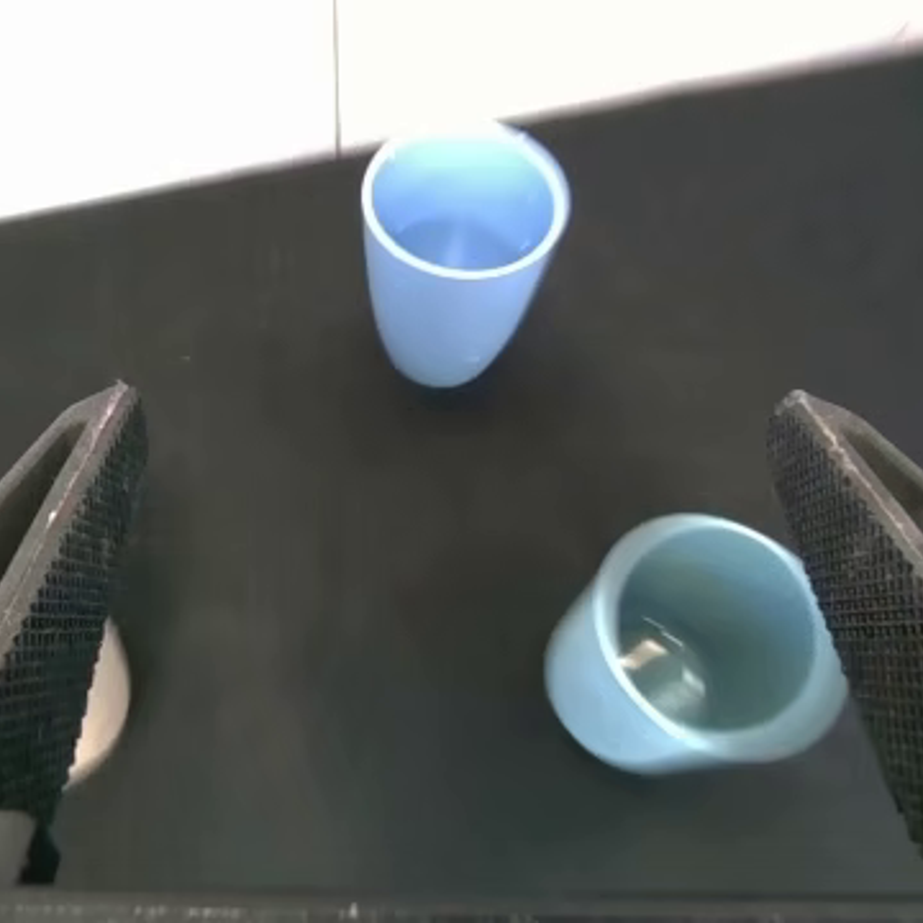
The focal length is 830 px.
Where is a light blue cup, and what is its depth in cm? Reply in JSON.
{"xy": [465, 196], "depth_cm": 35.5}
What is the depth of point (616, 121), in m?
0.465
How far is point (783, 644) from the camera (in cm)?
27.4
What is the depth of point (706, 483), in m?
0.372
